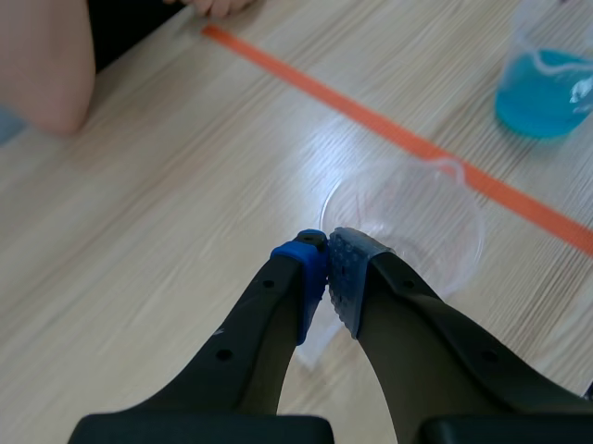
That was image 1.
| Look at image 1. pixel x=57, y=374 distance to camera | 30 centimeters |
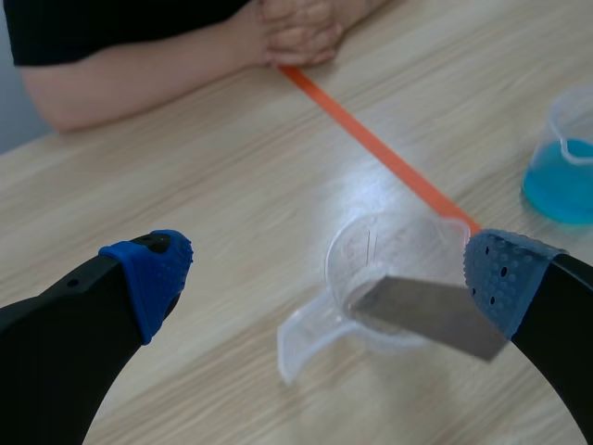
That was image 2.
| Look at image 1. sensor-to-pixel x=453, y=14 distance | 40 centimeters |
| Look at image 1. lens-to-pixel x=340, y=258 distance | 10 centimeters |
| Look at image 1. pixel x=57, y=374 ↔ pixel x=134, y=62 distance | 38 centimeters |
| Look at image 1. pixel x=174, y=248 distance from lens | 34 centimeters |
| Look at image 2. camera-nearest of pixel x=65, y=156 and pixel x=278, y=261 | pixel x=278, y=261 |
